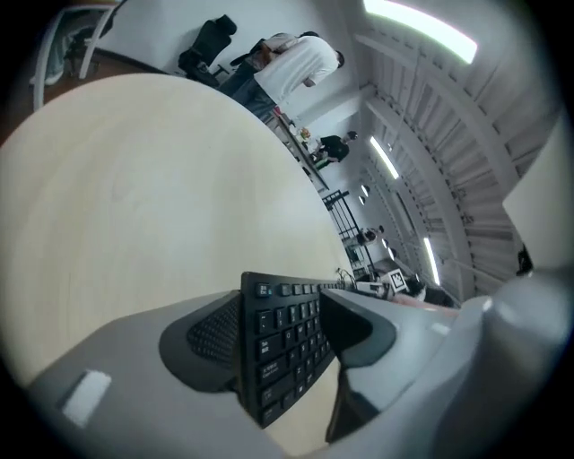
Next, the distance between point (162, 270) and point (216, 208). (in cm)
around 7.9 centimeters
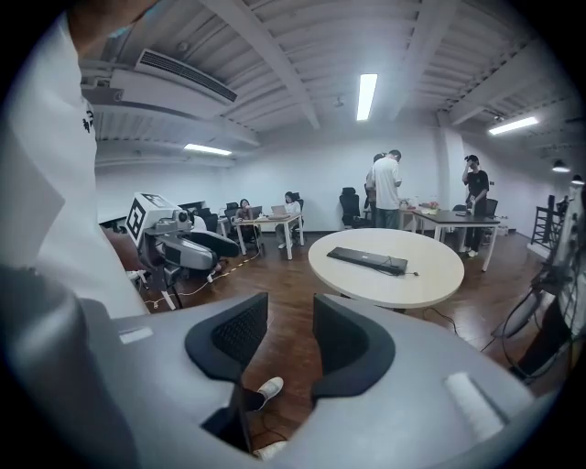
Next, the distance between point (259, 282) and point (289, 211). (in cm)
around 171.3 centimeters
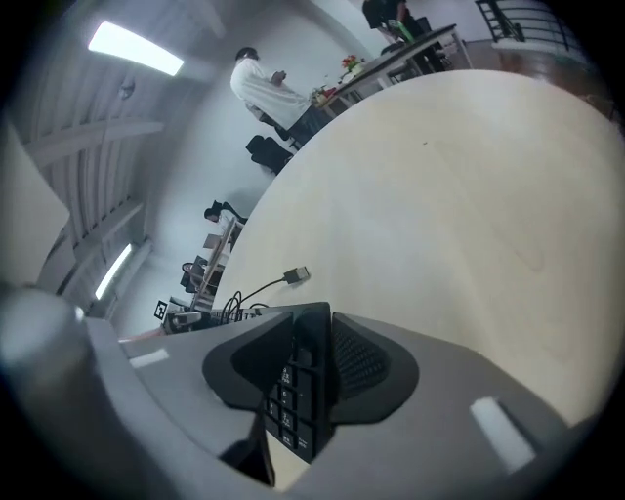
Next, the distance between point (302, 279) and point (182, 247). (in cm)
around 392.8 centimeters
